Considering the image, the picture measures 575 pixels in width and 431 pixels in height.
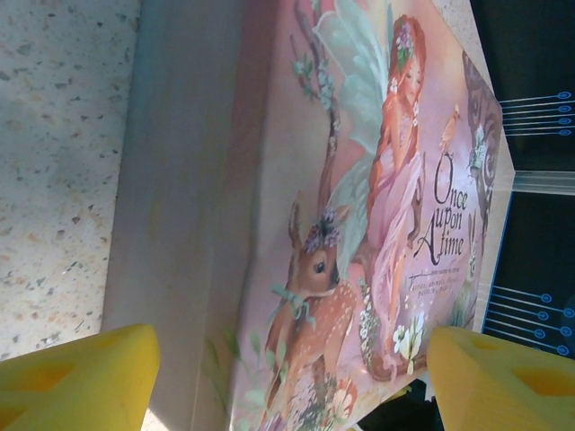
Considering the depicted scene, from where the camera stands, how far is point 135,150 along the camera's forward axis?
13.6cm

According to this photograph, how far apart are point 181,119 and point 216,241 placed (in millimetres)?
45

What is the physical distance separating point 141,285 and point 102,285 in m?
0.032

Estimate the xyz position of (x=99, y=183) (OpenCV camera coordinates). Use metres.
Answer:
(-0.075, -0.013, 0.139)

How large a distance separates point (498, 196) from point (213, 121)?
0.717 m

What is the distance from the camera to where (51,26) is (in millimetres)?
121

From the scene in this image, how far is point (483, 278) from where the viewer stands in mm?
668

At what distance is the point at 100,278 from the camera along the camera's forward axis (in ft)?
0.471

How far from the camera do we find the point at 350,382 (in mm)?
135

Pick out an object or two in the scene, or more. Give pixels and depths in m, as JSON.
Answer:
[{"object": "tin", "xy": [359, 224], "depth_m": 0.125}]

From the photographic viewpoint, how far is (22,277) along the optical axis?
0.406ft

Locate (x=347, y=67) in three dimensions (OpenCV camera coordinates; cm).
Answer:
(1.8, -4.5, 10.7)

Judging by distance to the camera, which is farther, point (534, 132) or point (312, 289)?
point (534, 132)

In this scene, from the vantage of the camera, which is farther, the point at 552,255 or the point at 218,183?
the point at 552,255

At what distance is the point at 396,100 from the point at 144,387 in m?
0.125

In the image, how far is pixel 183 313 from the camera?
10.5 cm

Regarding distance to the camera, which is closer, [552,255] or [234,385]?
[234,385]

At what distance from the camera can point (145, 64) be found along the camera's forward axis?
0.445 ft
